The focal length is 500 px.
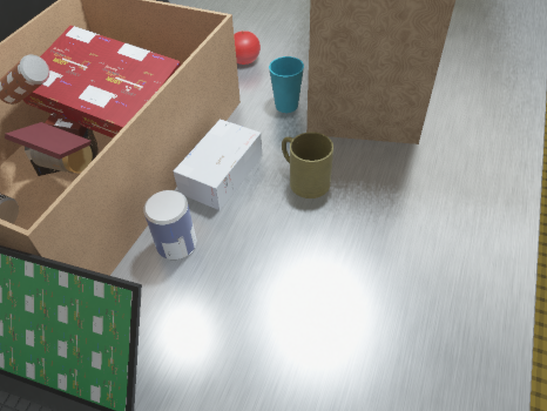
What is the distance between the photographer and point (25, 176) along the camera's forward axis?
102.2cm

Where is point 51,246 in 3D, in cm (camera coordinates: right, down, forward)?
(-31.7, 5.8, 69.4)

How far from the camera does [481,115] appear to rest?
110.4cm

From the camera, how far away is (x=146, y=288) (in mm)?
844

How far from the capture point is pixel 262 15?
1.411m

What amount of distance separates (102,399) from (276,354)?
25.9 cm

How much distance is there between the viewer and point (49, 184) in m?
1.004

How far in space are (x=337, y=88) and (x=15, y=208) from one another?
66.2cm

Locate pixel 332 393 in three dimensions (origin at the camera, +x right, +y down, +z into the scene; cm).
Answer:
(8.4, 26.8, 72.7)

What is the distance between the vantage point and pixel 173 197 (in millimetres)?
829

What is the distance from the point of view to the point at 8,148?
41.49 inches

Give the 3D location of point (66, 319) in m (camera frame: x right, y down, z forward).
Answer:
(-0.286, 0.158, 0.674)

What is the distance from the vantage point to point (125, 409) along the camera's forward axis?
689mm

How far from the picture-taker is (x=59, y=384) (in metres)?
0.710
